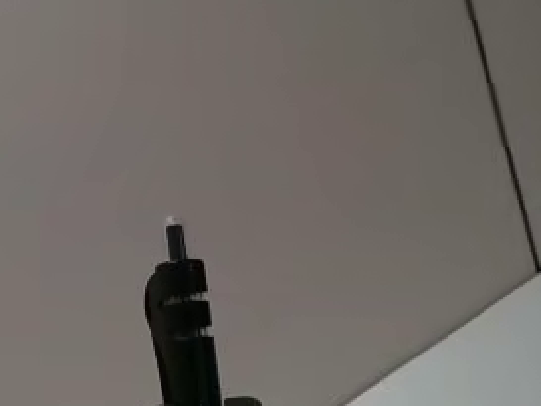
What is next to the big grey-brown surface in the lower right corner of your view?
A paler, whitish surface is next to it in the lower right corner.
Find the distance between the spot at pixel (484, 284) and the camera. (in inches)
22.1 in
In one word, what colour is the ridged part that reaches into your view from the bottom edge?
Black
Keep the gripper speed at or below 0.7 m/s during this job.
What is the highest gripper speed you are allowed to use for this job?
The highest gripper speed allowed is 0.7 m/s.
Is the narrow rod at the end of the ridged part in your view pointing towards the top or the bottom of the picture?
It is pointing towards the top of the picture.
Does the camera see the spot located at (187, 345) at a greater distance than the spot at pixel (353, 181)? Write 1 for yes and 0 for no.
0
